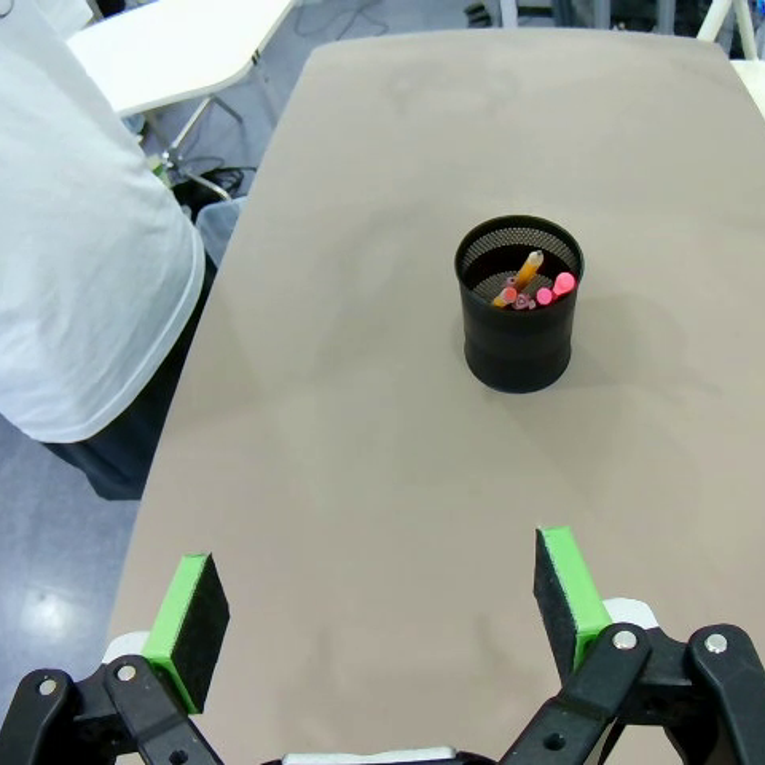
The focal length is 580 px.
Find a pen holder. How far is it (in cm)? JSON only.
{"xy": [517, 349], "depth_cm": 37.0}
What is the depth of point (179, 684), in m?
0.107
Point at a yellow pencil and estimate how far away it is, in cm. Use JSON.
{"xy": [534, 258], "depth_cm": 35.7}
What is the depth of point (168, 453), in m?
0.453
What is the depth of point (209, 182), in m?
2.009
